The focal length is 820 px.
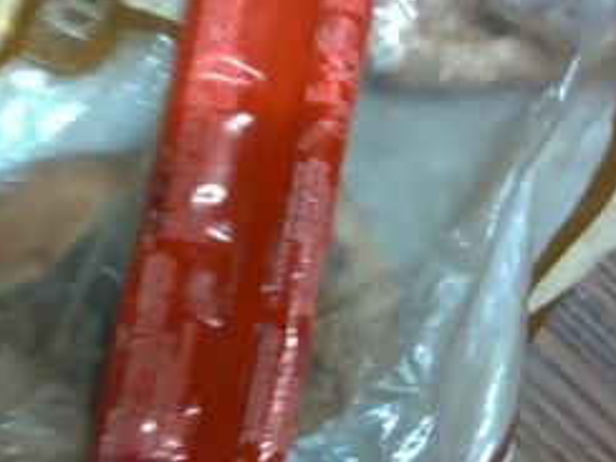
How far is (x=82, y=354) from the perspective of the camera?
0.433 ft

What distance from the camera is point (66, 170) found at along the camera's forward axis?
13.6 cm

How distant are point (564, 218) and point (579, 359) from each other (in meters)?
0.028

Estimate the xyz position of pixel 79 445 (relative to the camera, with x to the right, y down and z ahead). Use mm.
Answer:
(-37, 35, 129)

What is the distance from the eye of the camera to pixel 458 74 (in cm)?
14.9

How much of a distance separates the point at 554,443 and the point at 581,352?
0.018 metres

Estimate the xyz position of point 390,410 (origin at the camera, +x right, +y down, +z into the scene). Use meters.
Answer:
(0.013, 0.029, 0.140)

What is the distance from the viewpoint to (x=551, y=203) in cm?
16.1

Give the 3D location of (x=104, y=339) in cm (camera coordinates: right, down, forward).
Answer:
(-3.3, 1.8, 13.2)

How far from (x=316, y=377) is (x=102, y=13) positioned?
0.074 metres

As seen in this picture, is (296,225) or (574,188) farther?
(574,188)

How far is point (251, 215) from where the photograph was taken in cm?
12.4

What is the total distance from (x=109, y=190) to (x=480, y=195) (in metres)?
0.064

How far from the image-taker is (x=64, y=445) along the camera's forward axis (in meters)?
0.129

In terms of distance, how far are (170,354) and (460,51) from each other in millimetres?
72

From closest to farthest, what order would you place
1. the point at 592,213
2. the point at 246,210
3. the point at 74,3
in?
the point at 246,210, the point at 74,3, the point at 592,213

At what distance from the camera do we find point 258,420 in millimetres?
121

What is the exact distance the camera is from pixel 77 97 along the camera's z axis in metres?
0.140

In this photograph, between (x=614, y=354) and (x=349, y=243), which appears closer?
(x=349, y=243)

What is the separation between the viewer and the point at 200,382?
0.120m

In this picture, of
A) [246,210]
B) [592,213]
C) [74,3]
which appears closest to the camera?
[246,210]

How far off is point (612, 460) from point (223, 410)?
0.084 meters

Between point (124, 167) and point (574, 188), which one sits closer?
point (124, 167)
